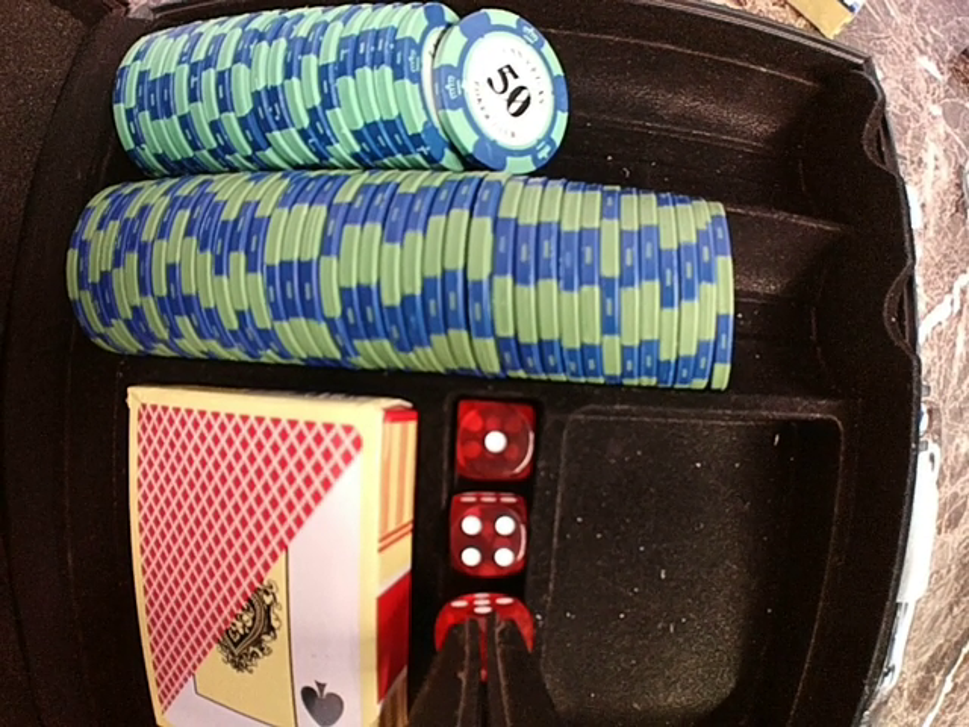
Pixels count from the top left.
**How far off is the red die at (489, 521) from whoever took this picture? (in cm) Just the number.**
10.5

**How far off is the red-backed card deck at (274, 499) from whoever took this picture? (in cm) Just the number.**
9.1

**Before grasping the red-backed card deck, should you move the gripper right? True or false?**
false

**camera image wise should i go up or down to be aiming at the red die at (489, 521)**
up

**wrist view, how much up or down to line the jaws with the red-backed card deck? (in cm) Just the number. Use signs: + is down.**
-2.7

